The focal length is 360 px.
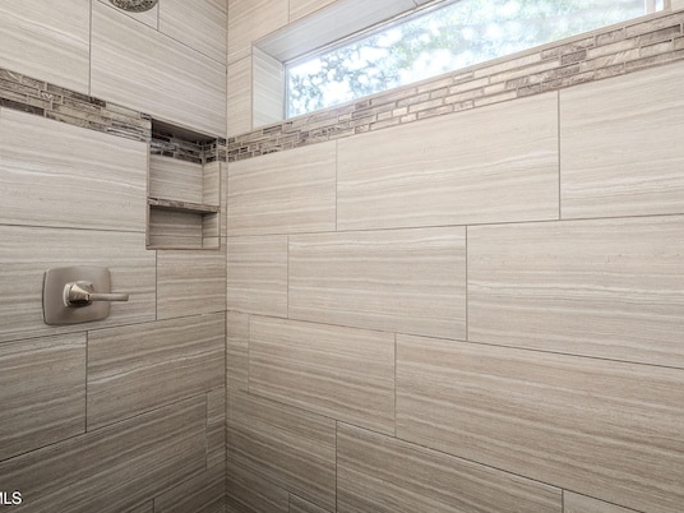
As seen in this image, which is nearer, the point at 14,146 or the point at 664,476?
the point at 664,476

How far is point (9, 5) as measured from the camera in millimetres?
908

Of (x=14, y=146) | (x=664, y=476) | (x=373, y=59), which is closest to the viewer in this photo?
(x=664, y=476)

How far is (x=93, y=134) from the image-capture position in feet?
3.48

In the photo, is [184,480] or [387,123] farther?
[184,480]

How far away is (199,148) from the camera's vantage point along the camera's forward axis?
4.93 ft

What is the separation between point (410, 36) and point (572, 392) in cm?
115

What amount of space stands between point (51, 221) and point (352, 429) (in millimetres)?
1056

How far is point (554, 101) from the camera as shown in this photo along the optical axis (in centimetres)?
82

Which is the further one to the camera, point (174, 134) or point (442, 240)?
point (174, 134)

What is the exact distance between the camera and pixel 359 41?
131cm

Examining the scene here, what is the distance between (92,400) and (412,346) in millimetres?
955

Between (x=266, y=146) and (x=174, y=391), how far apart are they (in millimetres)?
949

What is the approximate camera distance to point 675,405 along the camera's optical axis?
2.31ft

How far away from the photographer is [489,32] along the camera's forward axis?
1034mm

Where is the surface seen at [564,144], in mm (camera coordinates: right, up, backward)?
(501, 252, -805)

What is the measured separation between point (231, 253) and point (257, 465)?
808 mm

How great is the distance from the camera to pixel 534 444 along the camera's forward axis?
2.76 ft

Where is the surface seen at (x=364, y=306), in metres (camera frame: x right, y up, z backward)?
(0.07, -0.15, -1.09)

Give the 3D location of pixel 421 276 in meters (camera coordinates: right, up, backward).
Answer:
(0.22, -0.05, -0.98)

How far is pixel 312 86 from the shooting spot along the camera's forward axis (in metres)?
1.42

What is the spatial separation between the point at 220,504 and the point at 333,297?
990mm

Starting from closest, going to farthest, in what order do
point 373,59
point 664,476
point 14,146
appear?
1. point 664,476
2. point 14,146
3. point 373,59
